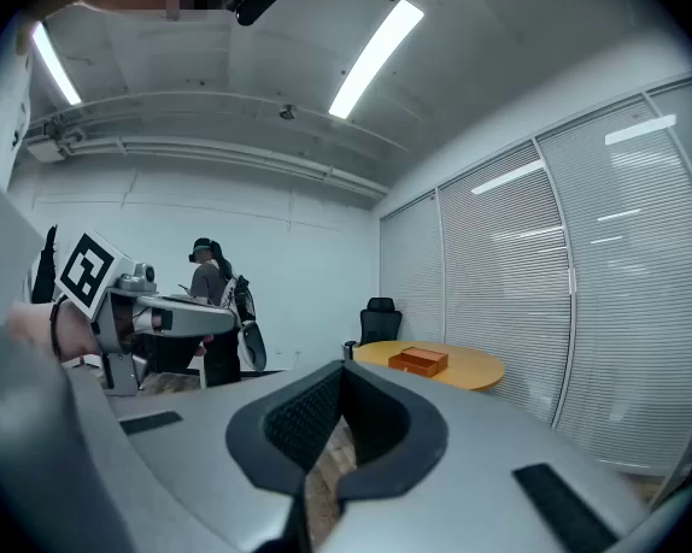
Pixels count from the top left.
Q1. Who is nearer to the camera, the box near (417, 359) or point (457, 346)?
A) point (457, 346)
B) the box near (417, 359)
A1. B

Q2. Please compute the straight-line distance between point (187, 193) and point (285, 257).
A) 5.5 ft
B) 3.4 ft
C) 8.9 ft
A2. A

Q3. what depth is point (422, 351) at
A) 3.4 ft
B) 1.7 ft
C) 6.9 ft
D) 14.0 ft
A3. A

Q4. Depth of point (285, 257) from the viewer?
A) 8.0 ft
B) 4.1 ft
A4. A

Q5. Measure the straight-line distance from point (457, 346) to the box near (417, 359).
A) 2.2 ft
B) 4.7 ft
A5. A

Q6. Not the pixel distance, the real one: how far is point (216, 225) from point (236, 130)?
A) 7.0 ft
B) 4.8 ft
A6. B

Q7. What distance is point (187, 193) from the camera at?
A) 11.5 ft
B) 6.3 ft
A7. B

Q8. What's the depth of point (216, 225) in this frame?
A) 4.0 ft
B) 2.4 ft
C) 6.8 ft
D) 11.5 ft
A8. C

